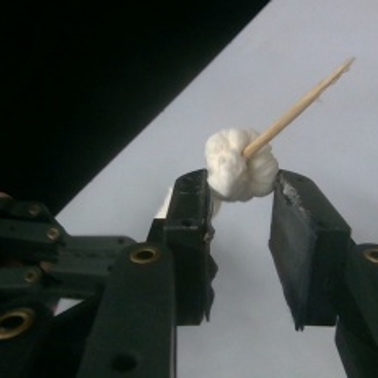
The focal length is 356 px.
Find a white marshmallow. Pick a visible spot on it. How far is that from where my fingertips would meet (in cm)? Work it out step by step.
Where the fingertips would meet: pixel (234, 202), depth ≈ 11.2 cm
White marshmallow: pixel (238, 175), depth ≈ 9.5 cm
Forward = object depth - fingertip depth = 9.5 - 11.2 = -1.7 cm
Right of the fingertips ≈ 0.0 cm
Down from the fingertips ≈ -0.8 cm
Total distance = √(forward² + right² + down²) = √((-1.7)² + 0.0² + (-0.8)²) = 1.9 cm
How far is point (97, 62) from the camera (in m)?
0.597
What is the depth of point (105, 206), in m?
0.389
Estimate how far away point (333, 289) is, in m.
0.077
